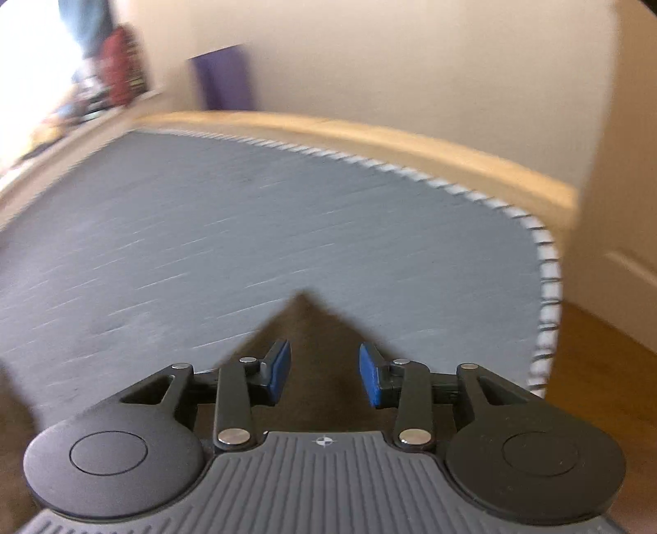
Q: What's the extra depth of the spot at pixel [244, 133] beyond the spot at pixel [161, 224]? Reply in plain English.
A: How much farther the spot at pixel [244, 133] is than the spot at pixel [161, 224] from the camera: 22.0 cm.
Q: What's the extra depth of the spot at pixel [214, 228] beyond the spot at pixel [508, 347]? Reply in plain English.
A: How much farther the spot at pixel [214, 228] is than the spot at pixel [508, 347] from the camera: 19.1 cm.
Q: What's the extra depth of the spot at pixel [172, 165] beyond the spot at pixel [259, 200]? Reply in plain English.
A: How much farther the spot at pixel [172, 165] is than the spot at pixel [259, 200] from the camera: 16.8 cm.
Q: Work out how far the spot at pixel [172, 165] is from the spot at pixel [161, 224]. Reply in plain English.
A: Going straight from the spot at pixel [172, 165] to the spot at pixel [161, 224] covers 28.1 cm.
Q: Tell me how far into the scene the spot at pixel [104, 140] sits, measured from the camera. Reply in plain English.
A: Seen from the camera, the spot at pixel [104, 140] lies at a depth of 97.5 cm.
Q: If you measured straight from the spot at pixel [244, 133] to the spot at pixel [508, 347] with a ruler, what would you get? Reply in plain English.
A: The spot at pixel [508, 347] lies at a distance from the spot at pixel [244, 133] of about 75.6 cm.
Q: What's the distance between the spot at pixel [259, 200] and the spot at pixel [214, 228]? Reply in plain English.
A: The vector from the spot at pixel [259, 200] to the spot at pixel [214, 228] has a length of 9.5 cm.
